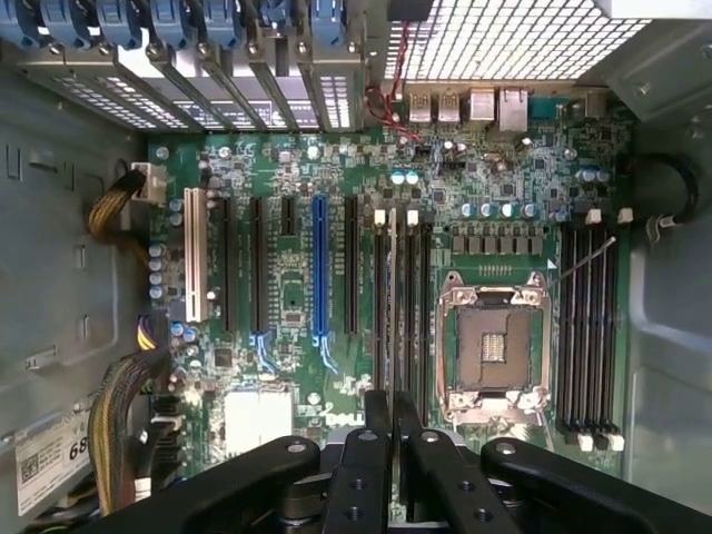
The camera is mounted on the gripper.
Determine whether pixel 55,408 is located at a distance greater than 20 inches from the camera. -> no
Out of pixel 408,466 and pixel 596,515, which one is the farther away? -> pixel 408,466
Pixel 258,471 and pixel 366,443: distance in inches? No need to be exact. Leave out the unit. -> 1
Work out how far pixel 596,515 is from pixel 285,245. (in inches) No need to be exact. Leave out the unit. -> 9
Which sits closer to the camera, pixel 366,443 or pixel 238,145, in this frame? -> pixel 366,443
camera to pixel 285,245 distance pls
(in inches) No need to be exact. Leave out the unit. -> 12
